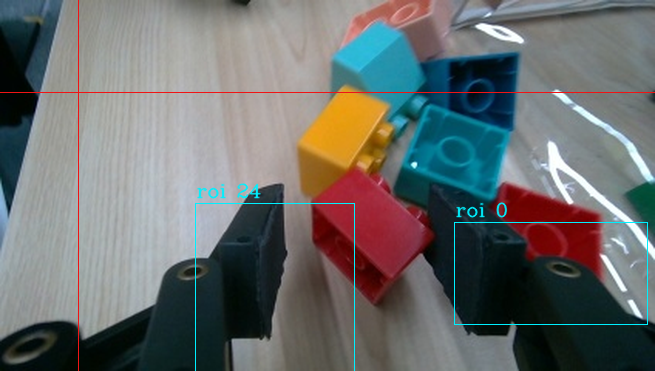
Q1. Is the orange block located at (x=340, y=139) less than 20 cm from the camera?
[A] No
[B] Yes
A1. [B] Yes

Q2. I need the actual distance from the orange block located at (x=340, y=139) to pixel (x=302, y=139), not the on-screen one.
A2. 1.2 cm

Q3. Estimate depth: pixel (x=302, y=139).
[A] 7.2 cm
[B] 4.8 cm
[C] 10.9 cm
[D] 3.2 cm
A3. [C] 10.9 cm

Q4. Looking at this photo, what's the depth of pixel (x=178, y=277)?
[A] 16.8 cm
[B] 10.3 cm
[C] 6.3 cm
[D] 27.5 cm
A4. [C] 6.3 cm

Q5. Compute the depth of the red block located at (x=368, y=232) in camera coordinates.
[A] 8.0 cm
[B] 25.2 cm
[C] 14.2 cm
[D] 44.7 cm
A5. [A] 8.0 cm

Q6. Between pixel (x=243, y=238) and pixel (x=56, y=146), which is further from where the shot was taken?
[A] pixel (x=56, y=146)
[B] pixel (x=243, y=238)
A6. [A] pixel (x=56, y=146)

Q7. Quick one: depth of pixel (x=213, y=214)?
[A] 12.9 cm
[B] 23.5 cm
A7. [A] 12.9 cm

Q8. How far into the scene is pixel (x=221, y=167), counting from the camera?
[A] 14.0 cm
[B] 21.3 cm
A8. [A] 14.0 cm

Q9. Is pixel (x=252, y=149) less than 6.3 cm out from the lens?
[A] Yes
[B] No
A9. [B] No

